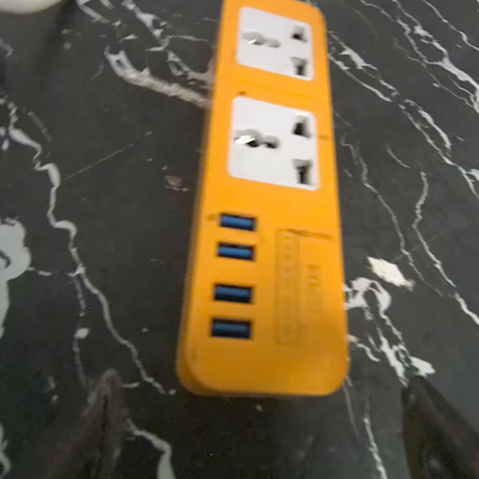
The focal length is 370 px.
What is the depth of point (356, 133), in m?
0.193
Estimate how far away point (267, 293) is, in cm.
11.3
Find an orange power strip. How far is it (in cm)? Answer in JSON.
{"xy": [264, 322], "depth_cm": 10.9}
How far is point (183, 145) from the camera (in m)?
0.164
